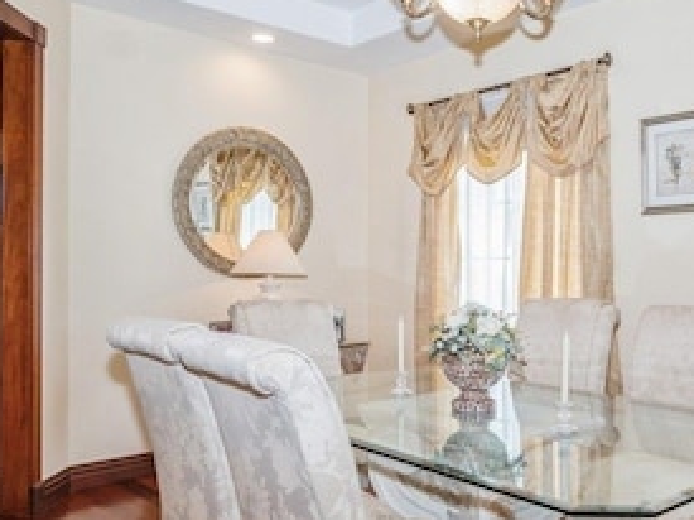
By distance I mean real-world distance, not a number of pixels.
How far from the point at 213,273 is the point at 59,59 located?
1372 mm

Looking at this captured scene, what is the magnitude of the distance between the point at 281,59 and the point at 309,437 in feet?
12.8

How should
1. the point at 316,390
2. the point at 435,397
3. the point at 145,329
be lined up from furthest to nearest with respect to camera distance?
the point at 435,397
the point at 145,329
the point at 316,390

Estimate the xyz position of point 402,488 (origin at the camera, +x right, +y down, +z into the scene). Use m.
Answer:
(0.19, 0.75, 2.34)

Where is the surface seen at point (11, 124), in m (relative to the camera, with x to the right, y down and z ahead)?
(-1.53, -0.61, 3.83)

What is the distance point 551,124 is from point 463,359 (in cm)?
188

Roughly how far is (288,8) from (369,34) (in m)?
0.47

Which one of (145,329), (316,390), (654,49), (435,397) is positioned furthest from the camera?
(654,49)

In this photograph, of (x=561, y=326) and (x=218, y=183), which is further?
(x=218, y=183)

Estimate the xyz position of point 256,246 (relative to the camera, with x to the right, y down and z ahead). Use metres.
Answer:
(-0.47, -0.06, 4.23)

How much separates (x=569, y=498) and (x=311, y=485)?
1.78 ft

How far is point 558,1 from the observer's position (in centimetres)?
342

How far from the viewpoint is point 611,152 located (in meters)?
3.50

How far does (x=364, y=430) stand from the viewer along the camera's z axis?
2.17m

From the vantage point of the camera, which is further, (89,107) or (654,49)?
(89,107)

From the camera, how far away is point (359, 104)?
5.22m

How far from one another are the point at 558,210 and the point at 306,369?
2.69m

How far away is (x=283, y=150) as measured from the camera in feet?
16.0

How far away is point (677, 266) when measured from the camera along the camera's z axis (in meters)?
3.19

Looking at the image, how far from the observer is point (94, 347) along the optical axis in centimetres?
421

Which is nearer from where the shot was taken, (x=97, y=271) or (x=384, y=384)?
(x=384, y=384)

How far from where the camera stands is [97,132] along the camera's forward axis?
14.0ft

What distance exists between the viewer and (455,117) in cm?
438
